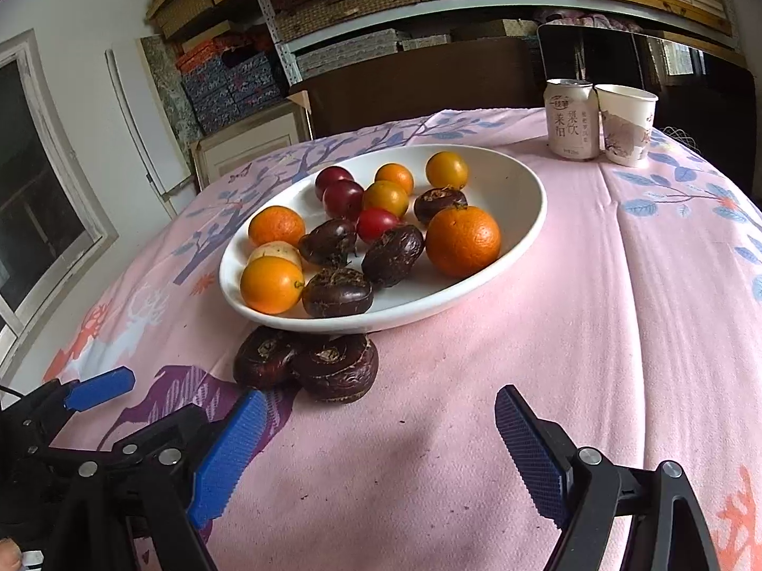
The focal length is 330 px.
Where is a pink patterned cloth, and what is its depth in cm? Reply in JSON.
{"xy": [648, 322], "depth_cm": 13.4}
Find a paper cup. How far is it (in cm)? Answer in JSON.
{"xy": [627, 110], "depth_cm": 21.0}
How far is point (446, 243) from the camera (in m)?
0.172
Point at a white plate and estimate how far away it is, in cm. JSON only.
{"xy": [504, 186], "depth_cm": 24.4}
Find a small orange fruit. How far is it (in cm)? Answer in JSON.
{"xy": [463, 236], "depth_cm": 16.8}
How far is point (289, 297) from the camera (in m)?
0.180
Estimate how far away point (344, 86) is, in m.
0.991
